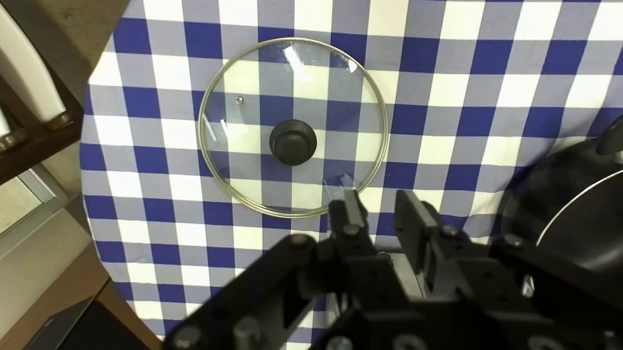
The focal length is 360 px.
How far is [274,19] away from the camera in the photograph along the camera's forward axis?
1.372ft

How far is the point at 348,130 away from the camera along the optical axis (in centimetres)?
47.4

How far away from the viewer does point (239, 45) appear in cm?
43.2

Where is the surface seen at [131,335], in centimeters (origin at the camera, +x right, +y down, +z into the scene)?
(-41.4, 36.9, 82.3)

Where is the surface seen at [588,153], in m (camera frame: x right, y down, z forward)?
(0.314, -0.026, 0.406)

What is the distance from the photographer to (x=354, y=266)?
10.2 centimetres

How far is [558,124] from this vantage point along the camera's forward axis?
0.464m

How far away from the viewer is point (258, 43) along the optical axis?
1.409 ft

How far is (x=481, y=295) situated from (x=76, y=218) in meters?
1.394

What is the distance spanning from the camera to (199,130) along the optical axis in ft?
1.551

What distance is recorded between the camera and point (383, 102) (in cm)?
45.3

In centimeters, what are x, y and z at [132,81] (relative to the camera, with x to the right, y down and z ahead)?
(-22.6, -11.9, 45.2)

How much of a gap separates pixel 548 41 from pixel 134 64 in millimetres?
502

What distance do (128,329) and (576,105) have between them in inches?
37.54

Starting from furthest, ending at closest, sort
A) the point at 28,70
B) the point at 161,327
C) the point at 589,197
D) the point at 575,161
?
the point at 28,70, the point at 161,327, the point at 589,197, the point at 575,161

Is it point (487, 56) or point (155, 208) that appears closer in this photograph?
point (487, 56)

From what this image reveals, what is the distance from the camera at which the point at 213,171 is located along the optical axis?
494mm

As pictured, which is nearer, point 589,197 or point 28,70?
point 589,197

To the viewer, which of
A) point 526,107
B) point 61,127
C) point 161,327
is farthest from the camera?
point 61,127

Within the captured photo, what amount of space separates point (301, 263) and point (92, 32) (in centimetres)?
127.4

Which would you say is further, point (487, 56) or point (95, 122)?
point (95, 122)

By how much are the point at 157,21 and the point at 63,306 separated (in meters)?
0.770

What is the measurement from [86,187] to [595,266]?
74.3 cm
